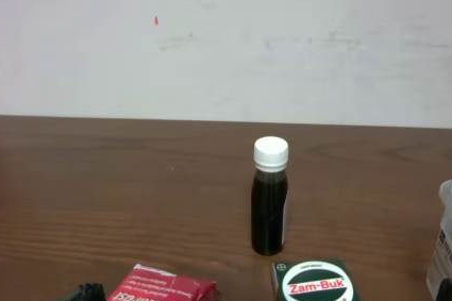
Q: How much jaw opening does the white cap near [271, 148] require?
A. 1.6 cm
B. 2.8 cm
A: B
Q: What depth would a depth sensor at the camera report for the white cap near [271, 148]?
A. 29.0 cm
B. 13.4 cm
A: A
